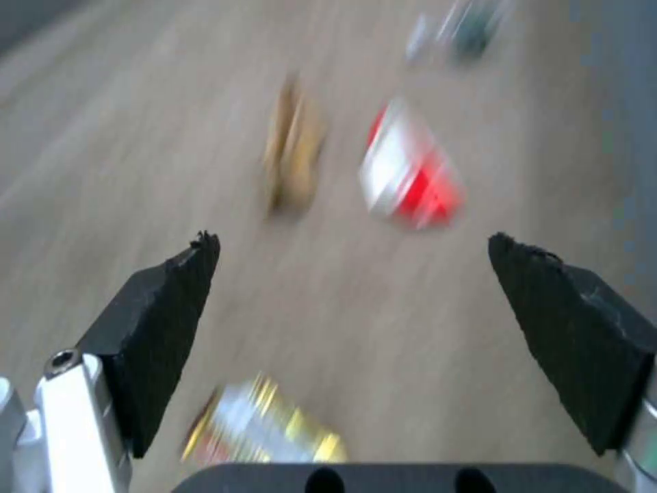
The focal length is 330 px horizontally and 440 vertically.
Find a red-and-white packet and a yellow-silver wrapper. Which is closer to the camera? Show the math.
Red-and-white packet: pixel (407, 171), depth ≈ 43.7 cm
Yellow-silver wrapper: pixel (267, 431), depth ≈ 31.9 cm
Comparison: 31.9 < 43.7
Answer: yellow-silver wrapper
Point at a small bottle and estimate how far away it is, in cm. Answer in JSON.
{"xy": [465, 31], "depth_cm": 59.9}
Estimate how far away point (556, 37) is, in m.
0.634
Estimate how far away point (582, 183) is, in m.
0.451
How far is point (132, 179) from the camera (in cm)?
52.5
